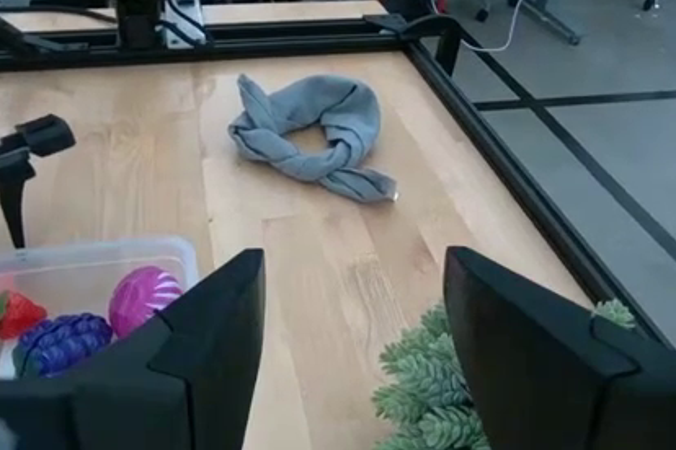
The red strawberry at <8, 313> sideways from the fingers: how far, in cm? Left 21.5 cm
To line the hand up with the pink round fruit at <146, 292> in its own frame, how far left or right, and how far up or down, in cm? Left 11.8 cm, down 14.2 cm
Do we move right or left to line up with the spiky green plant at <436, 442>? Right
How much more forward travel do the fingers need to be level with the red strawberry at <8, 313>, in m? 0.210 m
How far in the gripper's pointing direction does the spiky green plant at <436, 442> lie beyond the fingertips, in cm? 8.3 cm
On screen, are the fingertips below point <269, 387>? No
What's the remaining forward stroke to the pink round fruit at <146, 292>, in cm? 21.1 cm
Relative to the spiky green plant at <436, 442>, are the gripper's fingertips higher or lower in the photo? Higher
